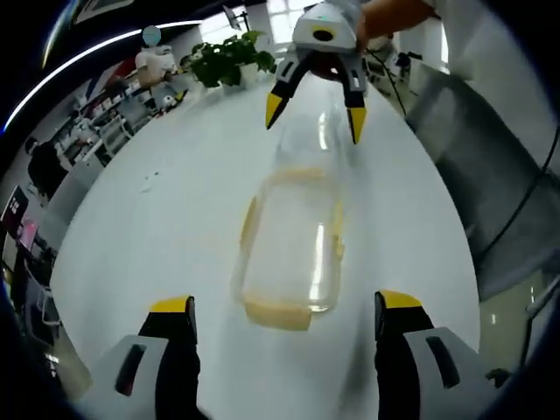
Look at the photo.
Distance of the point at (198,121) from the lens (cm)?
51.6 centimetres
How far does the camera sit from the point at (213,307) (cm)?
17.2 centimetres
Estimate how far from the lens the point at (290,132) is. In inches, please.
14.1 inches
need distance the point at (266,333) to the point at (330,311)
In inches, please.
2.6 inches
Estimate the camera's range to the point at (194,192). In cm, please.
29.0 centimetres
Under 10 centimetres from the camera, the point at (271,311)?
no
